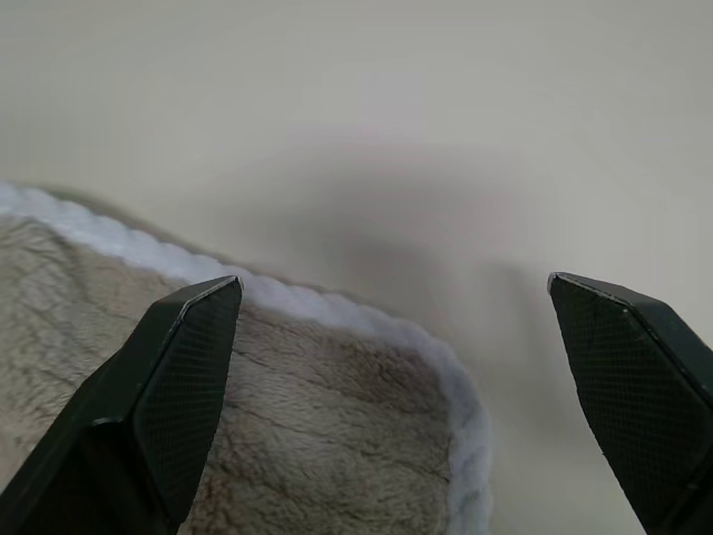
the surface at <642, 392> depth from viewpoint	6.7 cm
the surface at <109, 235> depth from viewpoint	12.3 cm
the surface at <623, 404> depth from viewpoint	7.2 cm
the surface at <314, 350> depth from viewpoint	11.0 cm
the surface at <192, 344> depth from viewpoint	7.2 cm
the surface at <192, 434> depth from viewpoint	7.0 cm
distance camera to the surface at <374, 428>	10.1 cm
distance from the surface at <192, 344> to the surface at <192, 434>	1.4 cm
